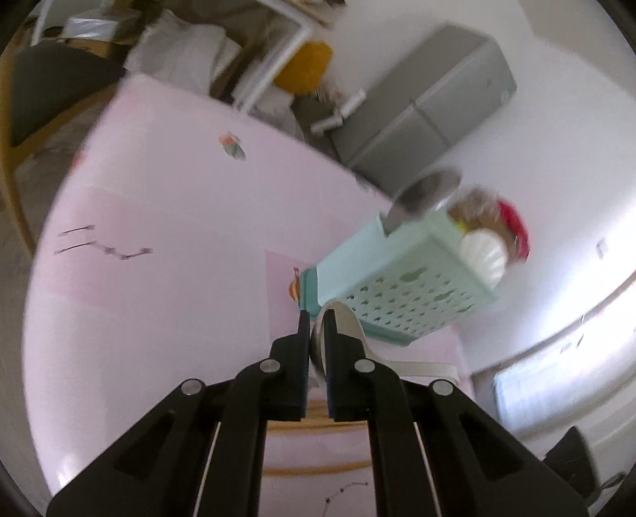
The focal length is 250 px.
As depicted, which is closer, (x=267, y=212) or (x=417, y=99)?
(x=267, y=212)

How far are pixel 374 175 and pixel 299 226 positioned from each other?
6.015 feet

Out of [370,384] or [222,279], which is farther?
[222,279]

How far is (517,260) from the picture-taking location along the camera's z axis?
1.303m

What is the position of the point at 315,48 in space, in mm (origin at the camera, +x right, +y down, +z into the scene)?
(-15, -1417, 1263)

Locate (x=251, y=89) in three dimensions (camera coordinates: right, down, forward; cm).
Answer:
(-22.7, -57.6, 70.1)

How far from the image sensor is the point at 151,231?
16.5 cm

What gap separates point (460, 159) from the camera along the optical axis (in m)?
1.763

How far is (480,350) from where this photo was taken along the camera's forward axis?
1.384 metres

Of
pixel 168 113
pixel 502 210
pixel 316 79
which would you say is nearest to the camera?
pixel 168 113

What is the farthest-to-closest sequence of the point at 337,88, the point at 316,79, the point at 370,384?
the point at 337,88 → the point at 316,79 → the point at 370,384

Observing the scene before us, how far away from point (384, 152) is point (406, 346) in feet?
5.729

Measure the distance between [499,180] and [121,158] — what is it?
2.093 meters

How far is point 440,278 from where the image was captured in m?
0.186

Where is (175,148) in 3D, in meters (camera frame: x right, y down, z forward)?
(-0.156, -0.120, 0.223)

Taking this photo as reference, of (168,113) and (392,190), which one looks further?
(392,190)

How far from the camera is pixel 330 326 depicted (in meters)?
0.104

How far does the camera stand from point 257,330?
0.617 ft

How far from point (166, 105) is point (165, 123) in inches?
1.94

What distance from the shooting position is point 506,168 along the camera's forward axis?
1.433 meters

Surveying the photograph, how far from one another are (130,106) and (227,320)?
0.287 metres

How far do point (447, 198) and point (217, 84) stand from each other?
1.484m

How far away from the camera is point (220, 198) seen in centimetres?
23.4
